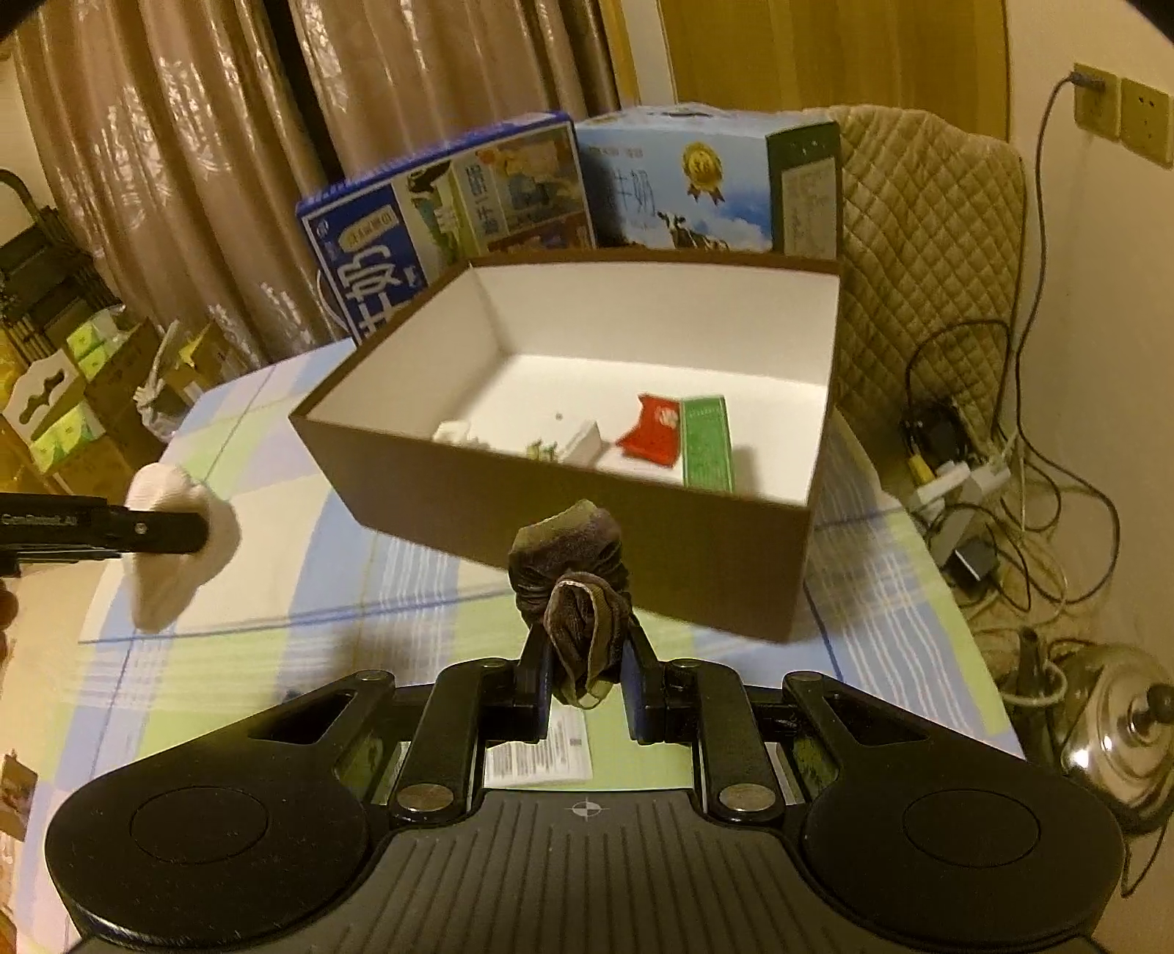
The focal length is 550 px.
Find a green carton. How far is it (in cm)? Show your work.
Location: (706, 439)
Edge pixels: (680, 447), (731, 444)
Size in pixels = sqrt((731 - 680)**2 + (447 - 444)**2) = 51 px
Actual size ~ 3.1 cm
Distance from the camera = focal length * actual size / size in pixels = 550 * 3.1 / 51 = 33.4 cm
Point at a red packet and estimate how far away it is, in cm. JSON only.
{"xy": [652, 439], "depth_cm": 40.7}
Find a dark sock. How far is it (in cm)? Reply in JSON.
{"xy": [577, 579], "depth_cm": 12.6}
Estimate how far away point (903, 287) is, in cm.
60.7
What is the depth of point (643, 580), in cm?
29.9
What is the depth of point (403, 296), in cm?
49.8
